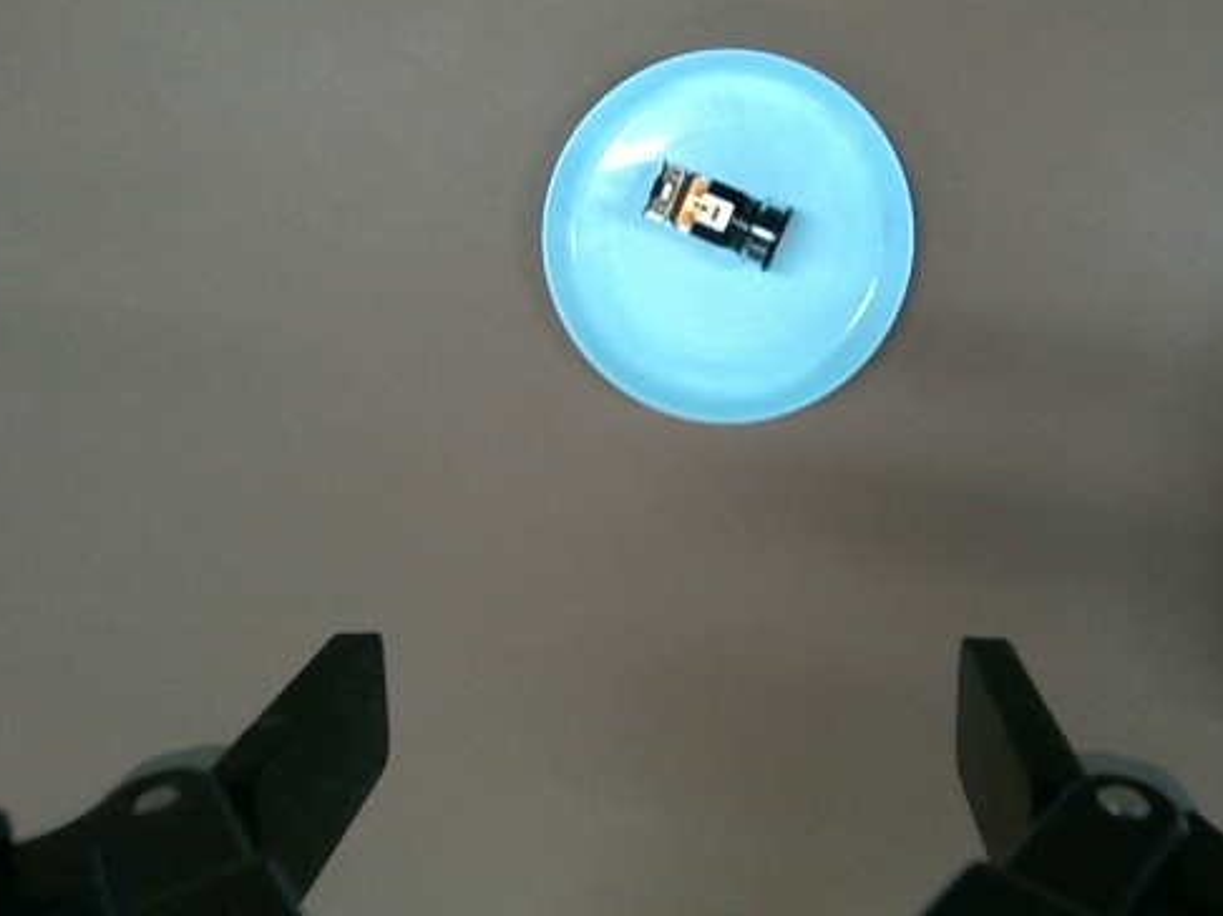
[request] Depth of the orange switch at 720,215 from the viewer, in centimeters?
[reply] 47.1
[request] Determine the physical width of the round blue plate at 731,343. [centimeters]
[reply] 18.7
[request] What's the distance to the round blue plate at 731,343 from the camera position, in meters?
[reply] 0.504
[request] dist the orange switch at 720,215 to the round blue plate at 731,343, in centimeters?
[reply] 7.1
